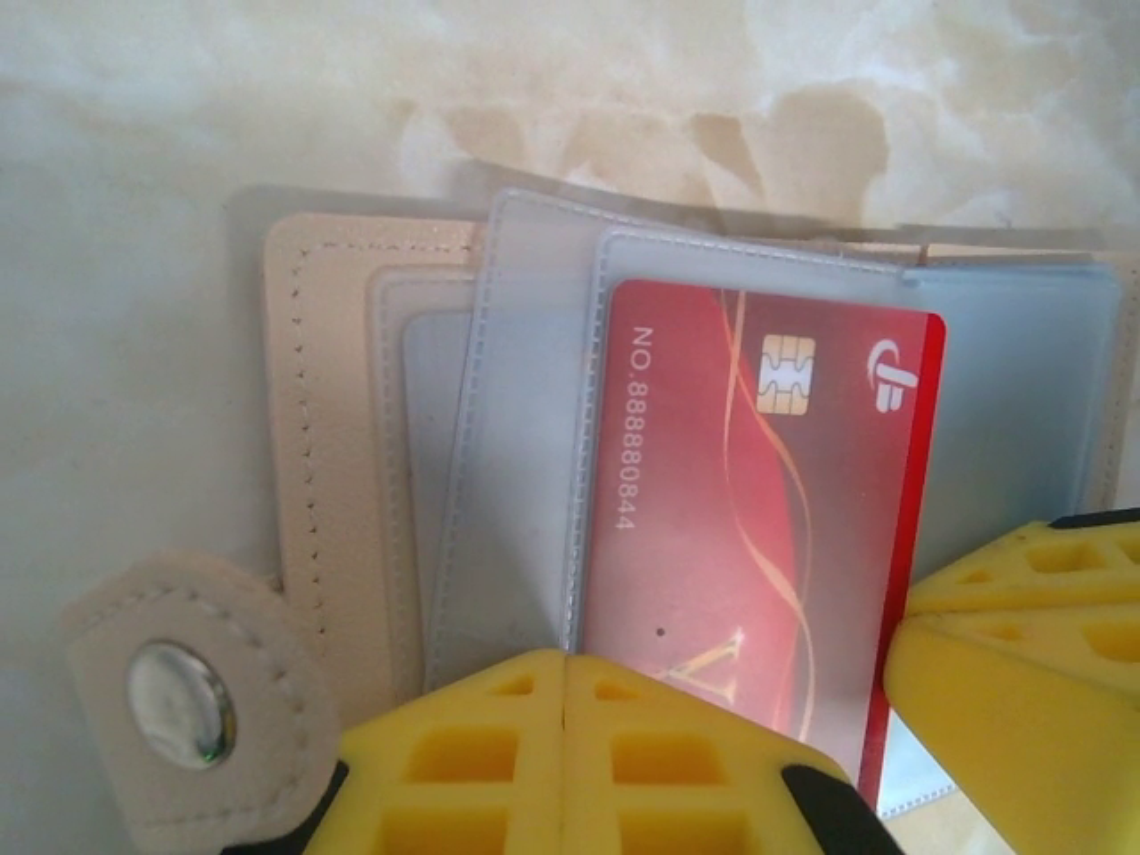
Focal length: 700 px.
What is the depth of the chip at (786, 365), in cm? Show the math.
Real size ≈ 1.1 cm
Edge pixels: (780, 413), (790, 335)
Apparent size = √((790 − 780)² + (413 − 335)²) = 79 px
Distance = focal length × real size ÷ apparent size = 700 × 1.1 ÷ 79 = 9.7 cm
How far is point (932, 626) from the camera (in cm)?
10.3
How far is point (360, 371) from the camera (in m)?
0.082
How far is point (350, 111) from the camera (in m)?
0.081
